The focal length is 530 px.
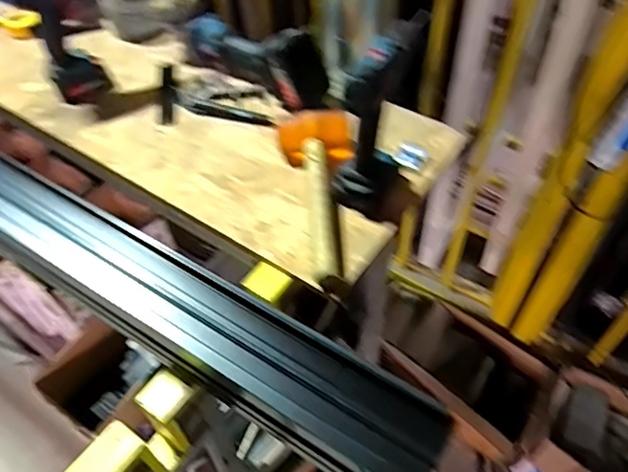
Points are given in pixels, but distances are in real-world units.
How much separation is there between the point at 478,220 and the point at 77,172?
3.473 ft

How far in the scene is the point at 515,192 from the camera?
1.359 m

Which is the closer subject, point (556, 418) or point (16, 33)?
point (16, 33)

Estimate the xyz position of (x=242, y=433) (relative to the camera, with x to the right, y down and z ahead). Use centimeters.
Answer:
(-12.8, 35.4, 95.6)

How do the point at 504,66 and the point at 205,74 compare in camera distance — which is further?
the point at 504,66

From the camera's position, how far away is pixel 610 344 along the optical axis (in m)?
1.238

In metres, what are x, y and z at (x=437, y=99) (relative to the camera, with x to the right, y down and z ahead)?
(0.262, -0.288, 1.129)

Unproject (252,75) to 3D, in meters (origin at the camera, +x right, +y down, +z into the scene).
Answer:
(-0.111, -0.288, 0.960)

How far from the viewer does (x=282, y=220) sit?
0.720m

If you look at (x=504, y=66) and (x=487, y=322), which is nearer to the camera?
(x=504, y=66)

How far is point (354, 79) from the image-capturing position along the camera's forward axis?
0.581 metres

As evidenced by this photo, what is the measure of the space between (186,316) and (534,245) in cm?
79.0

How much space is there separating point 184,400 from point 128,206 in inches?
33.81

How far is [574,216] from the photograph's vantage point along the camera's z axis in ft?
3.569

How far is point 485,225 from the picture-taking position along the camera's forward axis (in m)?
1.442

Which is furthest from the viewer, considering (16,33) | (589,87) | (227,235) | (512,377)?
(512,377)

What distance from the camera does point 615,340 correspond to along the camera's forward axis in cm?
122.7

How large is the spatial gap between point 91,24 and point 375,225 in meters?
0.762

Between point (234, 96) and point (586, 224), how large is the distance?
2.391 feet

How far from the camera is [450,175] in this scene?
1.387 m

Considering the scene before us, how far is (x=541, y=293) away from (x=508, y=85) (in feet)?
1.634

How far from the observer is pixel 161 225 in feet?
4.347

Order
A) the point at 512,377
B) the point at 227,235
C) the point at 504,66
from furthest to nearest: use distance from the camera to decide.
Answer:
the point at 512,377 → the point at 504,66 → the point at 227,235
